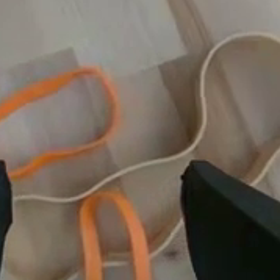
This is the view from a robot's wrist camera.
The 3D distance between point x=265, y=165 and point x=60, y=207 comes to 8.3 centimeters.
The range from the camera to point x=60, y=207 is 21.2 centimeters.
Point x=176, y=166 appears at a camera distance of 21.4 centimeters.
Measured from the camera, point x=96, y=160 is 21.2 centimeters away.
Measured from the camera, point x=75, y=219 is 21.1 centimeters away.
